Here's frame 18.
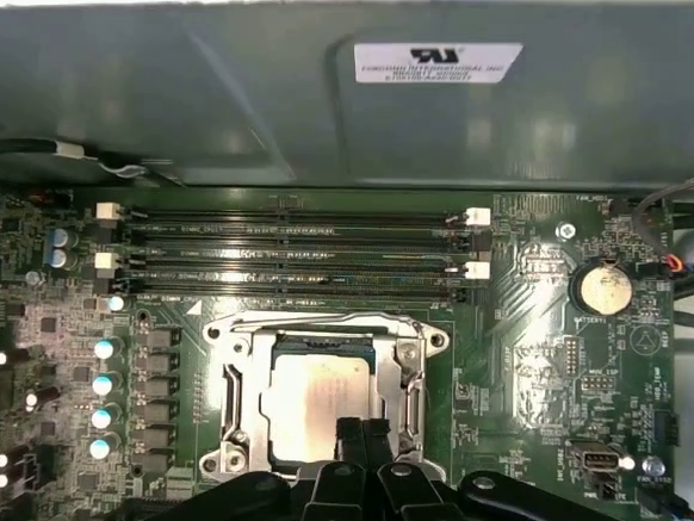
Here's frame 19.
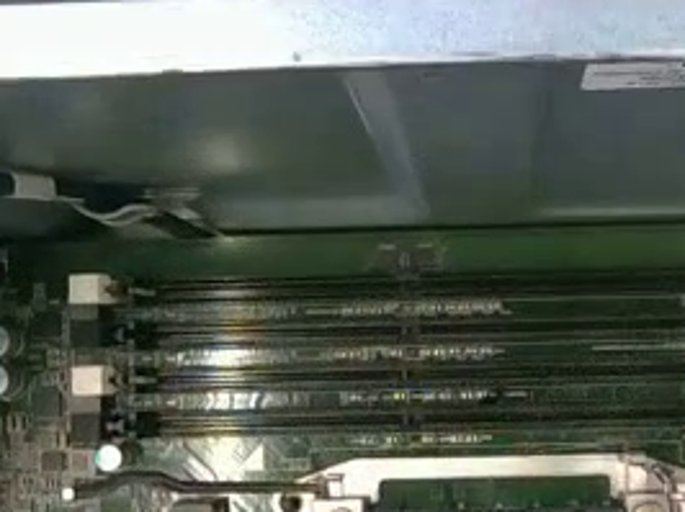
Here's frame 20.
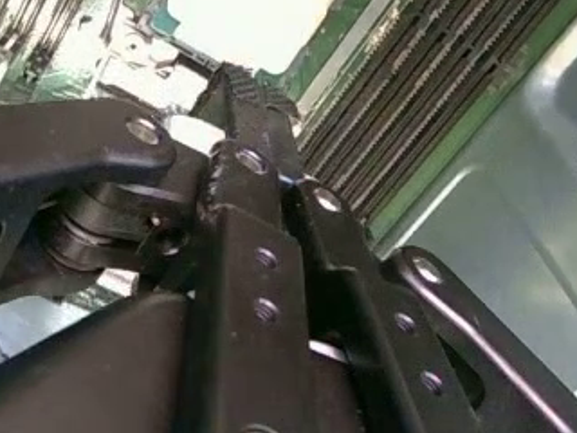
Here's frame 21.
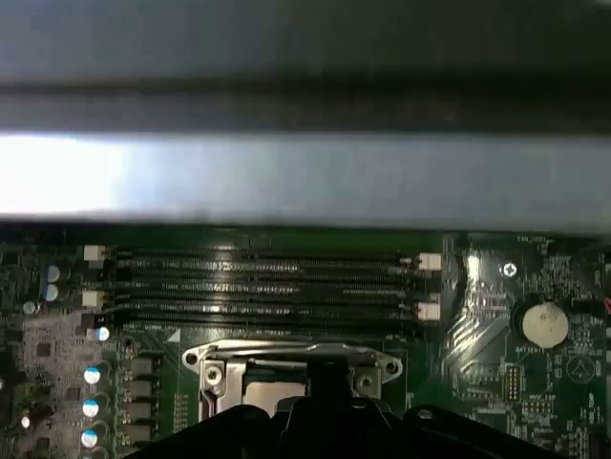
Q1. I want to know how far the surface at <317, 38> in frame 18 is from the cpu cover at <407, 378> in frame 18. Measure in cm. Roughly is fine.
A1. 14 cm

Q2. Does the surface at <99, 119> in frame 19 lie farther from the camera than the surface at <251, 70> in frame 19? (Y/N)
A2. Y

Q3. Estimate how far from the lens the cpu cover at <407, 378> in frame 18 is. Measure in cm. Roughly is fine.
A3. 19 cm

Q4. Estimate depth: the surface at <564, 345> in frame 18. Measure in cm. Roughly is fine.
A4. 20 cm

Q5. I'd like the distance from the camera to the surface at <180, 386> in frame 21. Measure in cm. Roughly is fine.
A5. 18 cm

